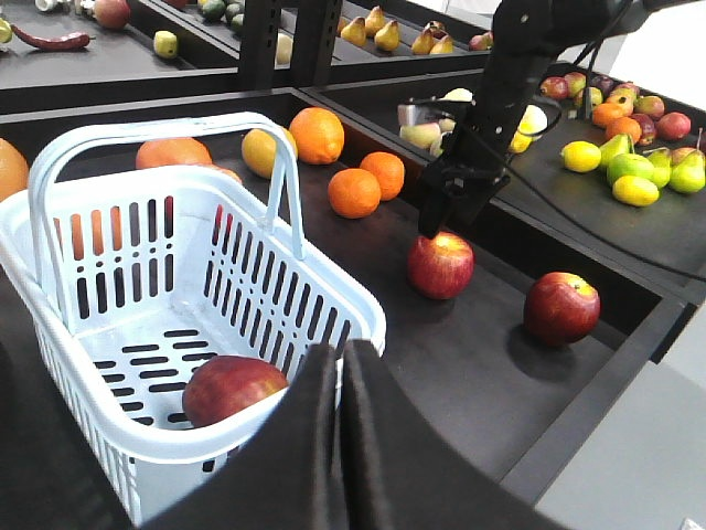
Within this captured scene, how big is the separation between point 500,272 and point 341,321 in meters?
0.41

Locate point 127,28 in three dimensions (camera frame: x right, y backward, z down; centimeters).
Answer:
(-51.6, -130.3, -49.9)

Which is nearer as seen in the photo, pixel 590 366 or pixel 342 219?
pixel 590 366

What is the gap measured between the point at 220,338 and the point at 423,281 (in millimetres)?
242

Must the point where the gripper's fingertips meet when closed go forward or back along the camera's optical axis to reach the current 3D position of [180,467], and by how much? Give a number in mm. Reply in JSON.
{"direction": "forward", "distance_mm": 184}

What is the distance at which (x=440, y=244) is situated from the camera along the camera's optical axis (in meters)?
0.63

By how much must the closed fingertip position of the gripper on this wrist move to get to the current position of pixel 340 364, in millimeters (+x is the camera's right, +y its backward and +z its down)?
(-3, -138, 29)

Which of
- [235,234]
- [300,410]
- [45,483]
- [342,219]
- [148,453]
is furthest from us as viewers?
[342,219]

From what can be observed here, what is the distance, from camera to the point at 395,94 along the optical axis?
46.75 inches

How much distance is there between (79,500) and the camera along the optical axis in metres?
0.38

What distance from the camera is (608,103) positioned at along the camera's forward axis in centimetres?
148.2

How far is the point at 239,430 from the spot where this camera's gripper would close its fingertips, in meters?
0.19

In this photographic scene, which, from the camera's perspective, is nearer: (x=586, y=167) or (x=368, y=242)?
(x=368, y=242)

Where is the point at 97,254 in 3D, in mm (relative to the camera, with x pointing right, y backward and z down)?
(-220, -487, 14)

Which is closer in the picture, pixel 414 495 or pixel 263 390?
pixel 414 495

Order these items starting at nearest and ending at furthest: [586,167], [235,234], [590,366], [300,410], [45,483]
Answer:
[300,410], [45,483], [235,234], [590,366], [586,167]

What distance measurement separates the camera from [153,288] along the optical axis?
54.5 centimetres

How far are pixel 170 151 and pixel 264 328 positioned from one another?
32.0cm

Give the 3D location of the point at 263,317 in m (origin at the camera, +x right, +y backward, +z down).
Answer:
(-0.072, -0.479, 0.069)

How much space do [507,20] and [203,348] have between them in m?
0.42

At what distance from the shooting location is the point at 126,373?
1.570 ft

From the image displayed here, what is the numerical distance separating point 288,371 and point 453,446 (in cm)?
16.3

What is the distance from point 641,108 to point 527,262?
1.02 m

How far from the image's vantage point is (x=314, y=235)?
2.398 feet

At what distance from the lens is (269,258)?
0.48 metres

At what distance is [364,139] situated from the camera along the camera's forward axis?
35.29 inches

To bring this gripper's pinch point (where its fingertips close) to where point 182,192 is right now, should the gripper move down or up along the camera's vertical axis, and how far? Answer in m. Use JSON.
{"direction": "up", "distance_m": 0.072}
